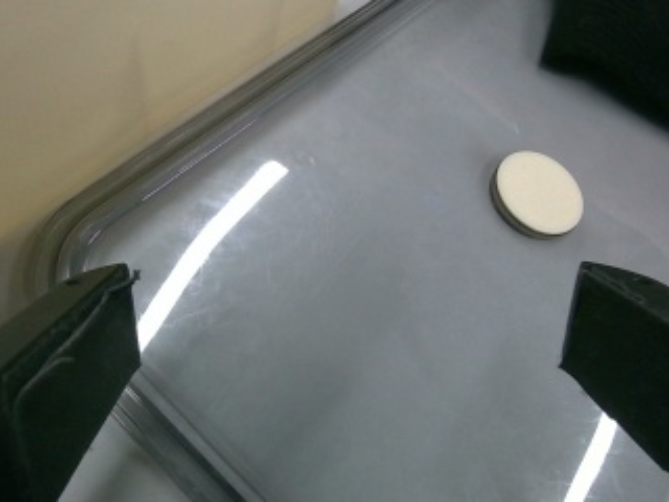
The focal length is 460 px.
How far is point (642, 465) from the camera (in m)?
0.141
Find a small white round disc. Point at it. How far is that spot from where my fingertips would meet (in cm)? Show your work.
Where the fingertips would meet: at (344, 281), depth ≈ 11.4 cm
Small white round disc: at (538, 193), depth ≈ 16.9 cm
Forward = object depth − fingertip depth = 16.9 − 11.4 = 5.5 cm
Right of the fingertips ≈ 7.7 cm
Down from the fingertips ≈ -2.9 cm
Distance = √(forward² + right² + down²) = √(5.5² + 7.7² + (-2.9)²) = 9.9 cm
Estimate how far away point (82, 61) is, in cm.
10.2
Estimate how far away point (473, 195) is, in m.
0.168
